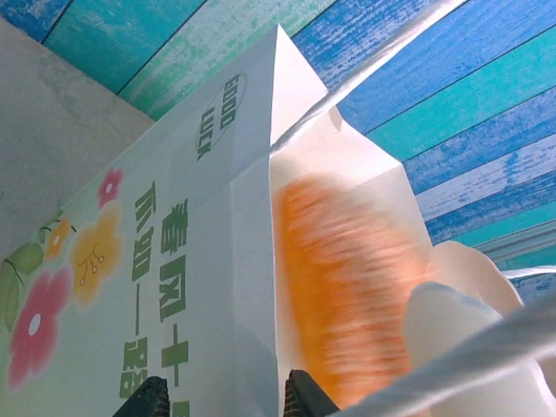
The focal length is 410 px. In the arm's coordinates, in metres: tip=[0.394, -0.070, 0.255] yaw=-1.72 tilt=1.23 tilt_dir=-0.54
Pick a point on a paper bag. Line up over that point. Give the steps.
Paper bag: pixel (148, 278)
Going straight down, the gripper lands at: (226, 394)
Error right in the picture ≈ 0.008 m, after correcting for the viewing angle (in raw pixels, the point is left of the landing spot)
Error up in the picture ≈ 0.055 m
Picture right, in the arm's axes = (cos(yaw), sin(yaw)) = (cos(-1.72), sin(-1.72)) = (-0.149, -0.989)
Picture up, in the arm's axes = (-sin(yaw), cos(yaw)) = (0.989, -0.149)
Move = error right × picture right + error up × picture up = 0.008 × (-0.149, -0.989) + 0.055 × (0.989, -0.149) = (0.053, -0.016) m
Target = tip + move = (0.394, -0.070) + (0.053, -0.016) = (0.447, -0.086) m
Distance to move = √(0.053² + (-0.016)²) = 0.055 m
Lined up already (within 0.02 m)? 0.055 ≥ 0.02, so no
